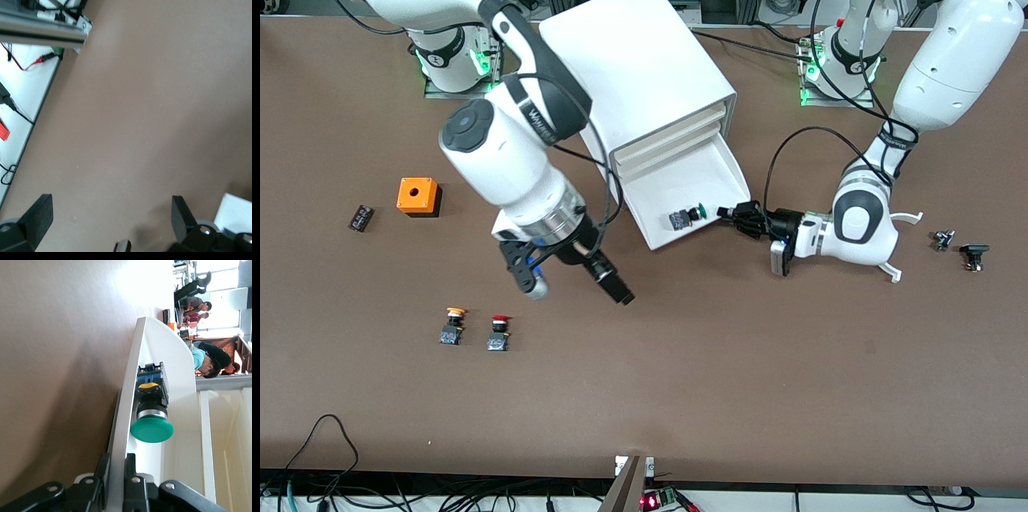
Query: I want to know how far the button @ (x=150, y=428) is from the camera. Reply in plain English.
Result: The distance from the camera to the button @ (x=150, y=428) is 8.0in.
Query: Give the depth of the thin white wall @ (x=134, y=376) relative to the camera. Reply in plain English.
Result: Seen from the camera, the thin white wall @ (x=134, y=376) lies at a depth of 7.3in.
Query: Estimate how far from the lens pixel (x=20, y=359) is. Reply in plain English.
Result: Seen from the camera, pixel (x=20, y=359) lies at a depth of 6.7in.
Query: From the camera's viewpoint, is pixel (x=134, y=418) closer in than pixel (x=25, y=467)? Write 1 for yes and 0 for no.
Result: 0
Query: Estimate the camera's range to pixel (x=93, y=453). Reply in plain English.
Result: Judging by eye, pixel (x=93, y=453) is 11.1in from the camera.
